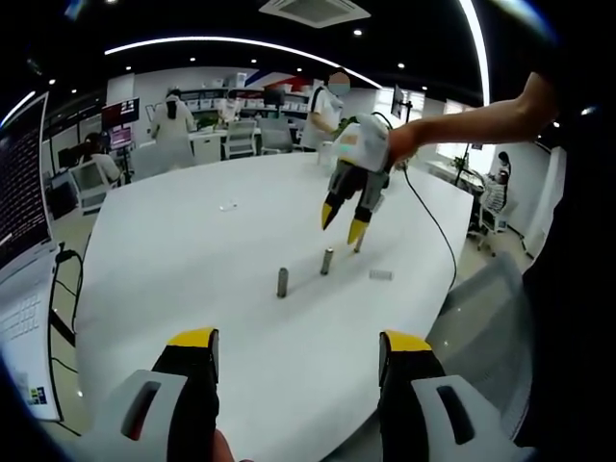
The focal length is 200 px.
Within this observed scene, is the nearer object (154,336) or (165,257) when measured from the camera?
(154,336)

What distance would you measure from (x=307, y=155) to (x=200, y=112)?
15.762ft

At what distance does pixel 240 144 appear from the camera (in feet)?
9.125

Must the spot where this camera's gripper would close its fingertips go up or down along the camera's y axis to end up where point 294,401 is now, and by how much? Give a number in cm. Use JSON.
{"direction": "down", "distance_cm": 13.5}

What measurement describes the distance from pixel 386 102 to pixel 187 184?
20.448 ft

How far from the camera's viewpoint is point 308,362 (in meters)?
0.237

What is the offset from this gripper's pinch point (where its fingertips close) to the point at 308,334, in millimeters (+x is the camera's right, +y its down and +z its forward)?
(5, 78, 159)

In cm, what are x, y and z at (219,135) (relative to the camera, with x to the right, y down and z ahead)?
(-120.6, -153.6, 251.1)

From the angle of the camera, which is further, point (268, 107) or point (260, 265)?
point (268, 107)

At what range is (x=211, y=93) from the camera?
4014 mm

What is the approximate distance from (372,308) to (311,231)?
25.3 cm

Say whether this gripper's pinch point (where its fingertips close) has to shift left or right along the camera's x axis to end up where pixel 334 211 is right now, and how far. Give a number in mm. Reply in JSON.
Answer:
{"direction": "right", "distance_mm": 51}

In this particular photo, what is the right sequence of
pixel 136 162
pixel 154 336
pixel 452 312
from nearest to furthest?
pixel 154 336 < pixel 452 312 < pixel 136 162

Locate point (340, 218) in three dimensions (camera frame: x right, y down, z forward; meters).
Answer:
(0.109, -0.063, 0.583)

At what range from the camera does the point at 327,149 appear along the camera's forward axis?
1029mm

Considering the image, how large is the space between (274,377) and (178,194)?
67.8cm

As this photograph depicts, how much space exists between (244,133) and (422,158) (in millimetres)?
4594

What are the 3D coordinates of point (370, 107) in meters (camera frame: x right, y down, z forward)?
(2.076, -4.098, 5.038)

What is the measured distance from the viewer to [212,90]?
3.979 metres

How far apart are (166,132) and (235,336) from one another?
2530 mm

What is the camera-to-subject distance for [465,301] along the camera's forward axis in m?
0.310

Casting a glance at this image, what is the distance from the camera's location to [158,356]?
19.8cm

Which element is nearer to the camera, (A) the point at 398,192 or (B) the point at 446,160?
(A) the point at 398,192

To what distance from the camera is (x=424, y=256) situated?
46.8 centimetres

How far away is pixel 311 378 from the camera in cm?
21.7

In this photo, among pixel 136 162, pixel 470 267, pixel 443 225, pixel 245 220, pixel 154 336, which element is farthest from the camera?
pixel 470 267

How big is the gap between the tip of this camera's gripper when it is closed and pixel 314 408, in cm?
15.8
